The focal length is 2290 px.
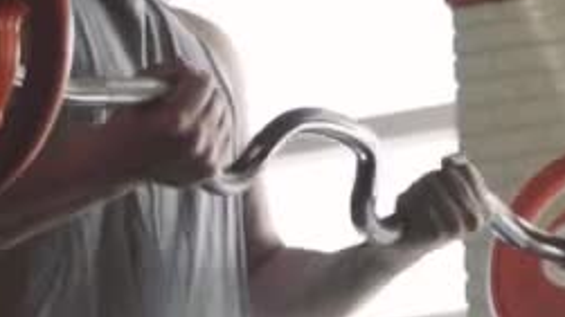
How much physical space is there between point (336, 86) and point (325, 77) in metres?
0.05

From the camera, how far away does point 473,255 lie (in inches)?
220

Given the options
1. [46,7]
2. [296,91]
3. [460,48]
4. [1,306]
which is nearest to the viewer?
[46,7]

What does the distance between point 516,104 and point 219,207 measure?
138 inches

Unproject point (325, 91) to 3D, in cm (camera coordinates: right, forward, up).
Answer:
(13, 680, 20)

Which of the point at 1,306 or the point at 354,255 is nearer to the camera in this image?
the point at 1,306

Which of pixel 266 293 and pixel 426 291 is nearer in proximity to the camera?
pixel 266 293

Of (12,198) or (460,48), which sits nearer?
(12,198)

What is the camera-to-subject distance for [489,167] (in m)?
5.52

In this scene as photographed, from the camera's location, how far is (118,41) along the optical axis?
205 centimetres

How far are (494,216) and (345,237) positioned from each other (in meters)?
4.48

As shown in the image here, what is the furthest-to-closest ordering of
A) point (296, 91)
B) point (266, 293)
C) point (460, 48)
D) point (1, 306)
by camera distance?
point (296, 91)
point (460, 48)
point (266, 293)
point (1, 306)

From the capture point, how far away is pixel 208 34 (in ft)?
7.54

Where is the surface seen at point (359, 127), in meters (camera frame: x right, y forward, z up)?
(0.07, 2.12, 0.03)

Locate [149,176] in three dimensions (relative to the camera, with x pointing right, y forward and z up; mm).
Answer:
(-97, 1672, -13)

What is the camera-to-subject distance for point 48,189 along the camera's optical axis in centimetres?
169

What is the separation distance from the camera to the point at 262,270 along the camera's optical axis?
2234 mm

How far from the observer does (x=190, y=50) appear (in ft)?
7.15

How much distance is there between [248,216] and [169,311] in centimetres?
33

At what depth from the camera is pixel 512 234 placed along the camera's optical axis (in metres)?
2.28

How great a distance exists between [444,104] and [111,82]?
4.99m

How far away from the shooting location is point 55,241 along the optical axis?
6.27 ft

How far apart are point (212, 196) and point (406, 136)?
181 inches
